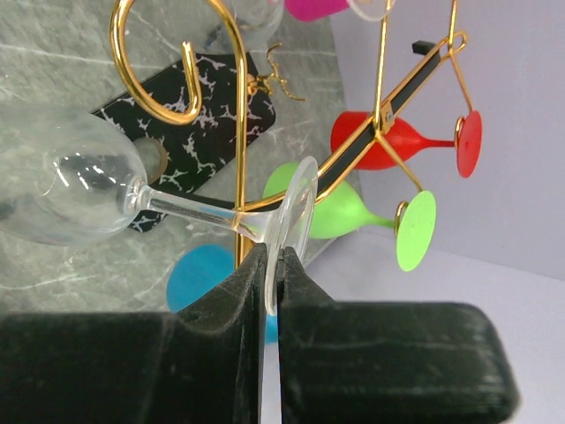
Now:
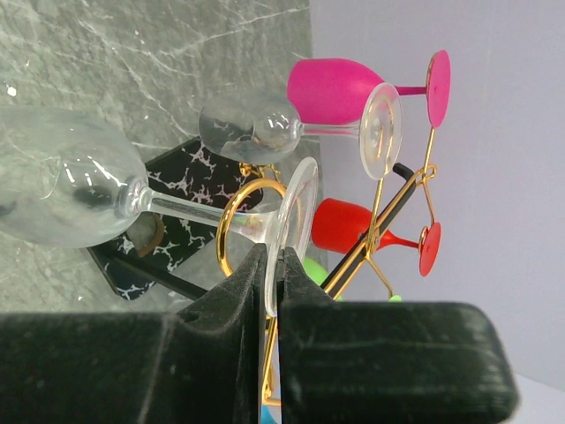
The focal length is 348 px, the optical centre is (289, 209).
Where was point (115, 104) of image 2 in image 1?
[87, 18]
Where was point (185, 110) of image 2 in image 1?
[171, 23]
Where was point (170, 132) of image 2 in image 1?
[158, 49]
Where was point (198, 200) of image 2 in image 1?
[200, 124]
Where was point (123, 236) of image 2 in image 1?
hidden
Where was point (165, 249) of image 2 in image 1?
[172, 178]
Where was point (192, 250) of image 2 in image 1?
[202, 178]
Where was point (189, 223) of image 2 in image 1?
[194, 148]
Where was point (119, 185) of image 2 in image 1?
moved
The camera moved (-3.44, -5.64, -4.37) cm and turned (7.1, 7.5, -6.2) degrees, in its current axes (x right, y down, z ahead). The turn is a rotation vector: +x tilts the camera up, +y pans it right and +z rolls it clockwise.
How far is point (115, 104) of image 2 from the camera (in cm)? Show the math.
Match in image 1: (87, 18)
Lens distortion: small
Without the rotation = (87, 18) rotated by (-7.1, -7.5, 6.2) degrees = (58, 35)
Shift in y = 35 − 104 = -69 px
Pixels from centre = 35 − 209 = -174 px
Depth = (focal length × move down − pixels from centre × move ahead) / shift = (348 × (-5.64) − (-174) × (-4.37)) / (-69) = (-1962.72 − 760.38) / (-69) = -2723.1 / (-69) = 39.5 cm
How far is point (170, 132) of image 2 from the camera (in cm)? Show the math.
Match in image 1: (158, 49)
Lens distortion: small
Without the rotation = (158, 49) rotated by (-7.1, -7.5, 6.2) degrees = (128, 76)
Shift in y = 76 − 132 = -56 px
Pixels from centre = 76 − 209 = -133 px
Depth = (focal length × move down − pixels from centre × move ahead) / shift = (348 × (-5.64) − (-133) × (-4.37)) / (-56) = (-1962.72 − 581.21) / (-56) = -2543.93 / (-56) = 45.4 cm
